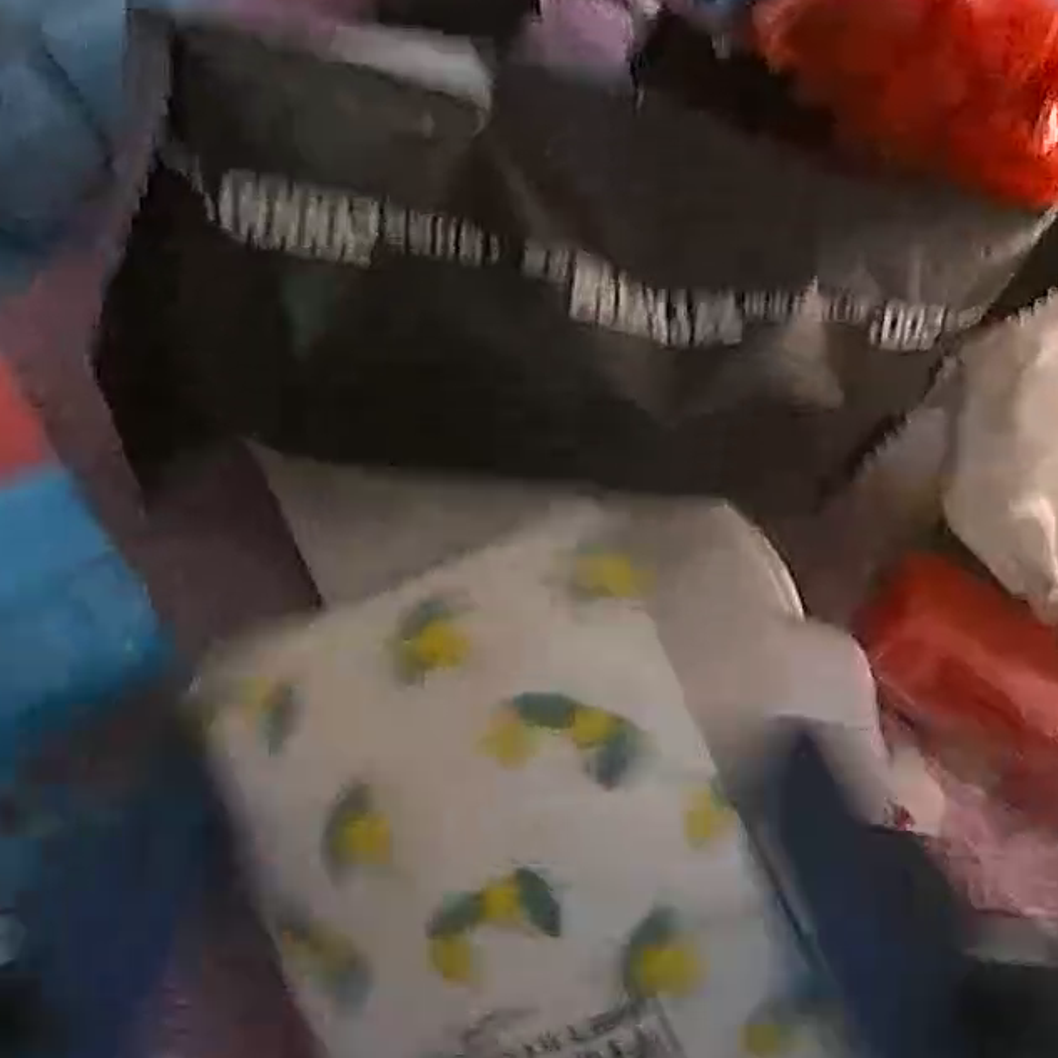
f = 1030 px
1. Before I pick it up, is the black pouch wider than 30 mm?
yep
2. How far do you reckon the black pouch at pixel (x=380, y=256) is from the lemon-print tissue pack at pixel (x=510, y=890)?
about 66 mm
